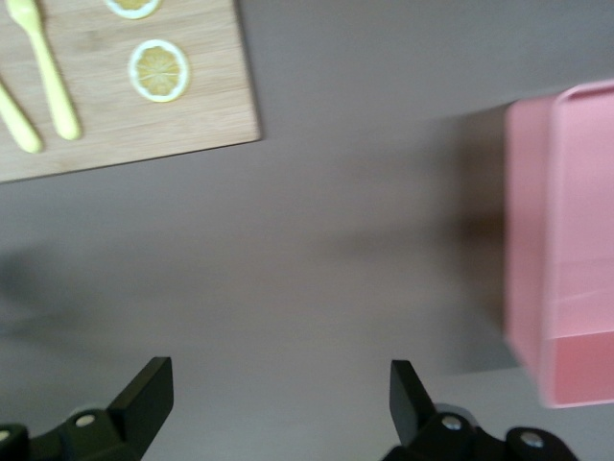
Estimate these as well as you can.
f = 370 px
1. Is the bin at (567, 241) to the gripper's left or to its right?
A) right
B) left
A) right
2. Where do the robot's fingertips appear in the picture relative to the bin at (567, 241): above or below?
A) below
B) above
A) below
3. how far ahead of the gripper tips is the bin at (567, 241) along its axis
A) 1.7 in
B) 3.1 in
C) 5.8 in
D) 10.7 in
D) 10.7 in
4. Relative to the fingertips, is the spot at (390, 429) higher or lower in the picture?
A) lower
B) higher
A) lower
